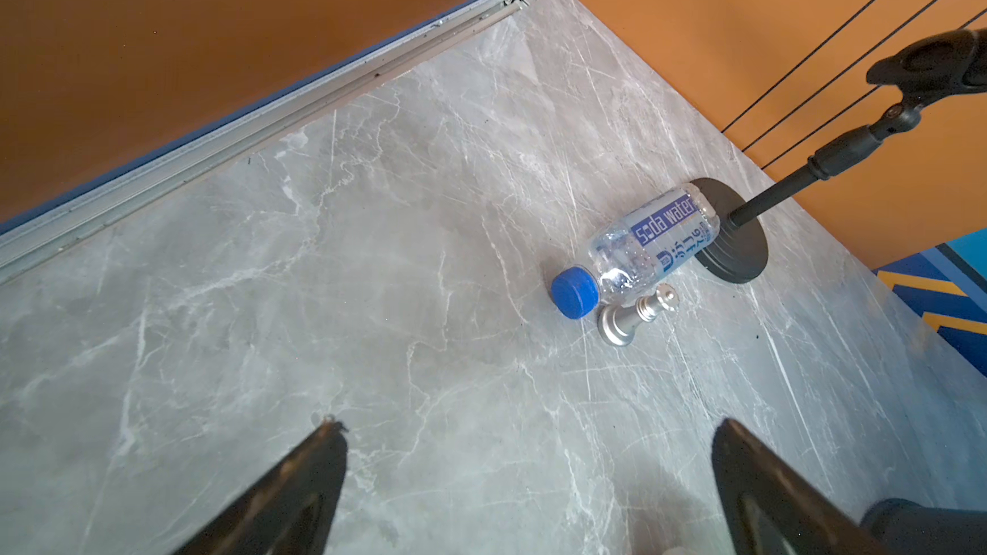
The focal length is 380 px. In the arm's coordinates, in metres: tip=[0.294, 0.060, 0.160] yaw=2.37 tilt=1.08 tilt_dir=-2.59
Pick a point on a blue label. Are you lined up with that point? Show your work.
Blue label: at (675, 211)
Spot straight below the gripper: (412, 467)
Offset right in the picture ≈ 0.171 m
Offset up in the picture ≈ 0.167 m
Picture right, in the arm's axes = (cos(yaw), sin(yaw)) = (cos(2.37), sin(2.37)) = (-0.717, 0.697)
Picture up, in the arm's axes = (-sin(yaw), cos(yaw)) = (-0.697, -0.717)
Move = offset right × picture right + offset up × picture up = 0.171 × (-0.717, 0.697) + 0.167 × (-0.697, -0.717) = (-0.239, -0.001) m
Goal = tip + move = (0.294, 0.060) + (-0.239, -0.001) = (0.055, 0.059) m
Distance to move = √((-0.239)² + (-0.001)²) = 0.239 m
Lined up (within 0.02 m)? 0.239 ≥ 0.02, so no
